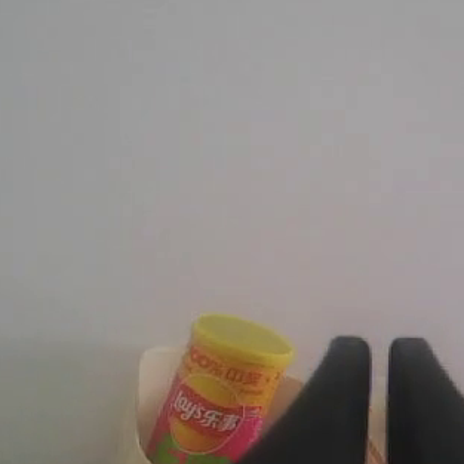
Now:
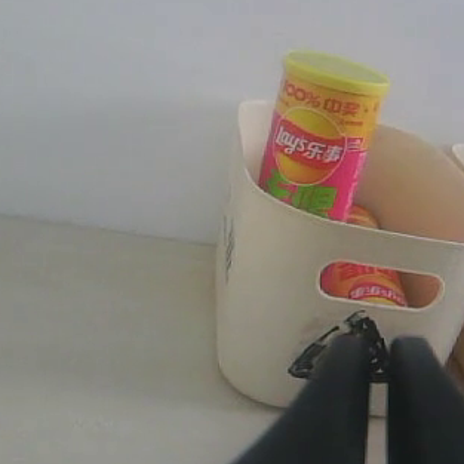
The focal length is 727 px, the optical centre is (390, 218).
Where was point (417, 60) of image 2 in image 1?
[327, 317]
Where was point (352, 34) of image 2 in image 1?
[266, 290]
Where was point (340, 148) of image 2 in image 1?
[237, 417]
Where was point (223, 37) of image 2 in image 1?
[138, 286]
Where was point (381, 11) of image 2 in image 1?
[296, 271]
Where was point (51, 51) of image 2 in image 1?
out of view
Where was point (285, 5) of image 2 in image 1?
[204, 260]
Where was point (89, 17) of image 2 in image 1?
[7, 259]
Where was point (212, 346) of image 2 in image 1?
out of view
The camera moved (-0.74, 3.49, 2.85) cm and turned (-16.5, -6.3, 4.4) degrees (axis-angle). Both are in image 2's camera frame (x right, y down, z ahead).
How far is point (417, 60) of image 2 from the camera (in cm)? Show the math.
Same point in image 1: (327, 317)
Lens distortion: small
Without the rotation = (327, 317) rotated by (16.5, 6.3, -4.4) degrees = (407, 108)
Disparity in y = 108 − 60 = 48 px
Pixels from centre = 108 − 218 = -110 px
Depth = (focal length × move down − pixels from centre × move ahead) / disparity = (727 × 3.49 − (-110) × 2.85) / 48 = (2537.23 − (-313.5)) / 48 = 2850.73 / 48 = 59.4 cm
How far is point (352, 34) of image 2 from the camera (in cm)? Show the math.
Same point in image 1: (266, 290)
Lens distortion: small
Without the rotation = (266, 290) rotated by (16.5, 6.3, -4.4) degrees = (344, 85)
Disparity in y = 85 − 34 = 51 px
Pixels from centre = 85 − 218 = -133 px
Depth = (focal length × move down − pixels from centre × move ahead) / disparity = (727 × 3.49 − (-133) × 2.85) / 51 = (2537.23 − (-379.05)) / 51 = 2916.28 / 51 = 57.2 cm
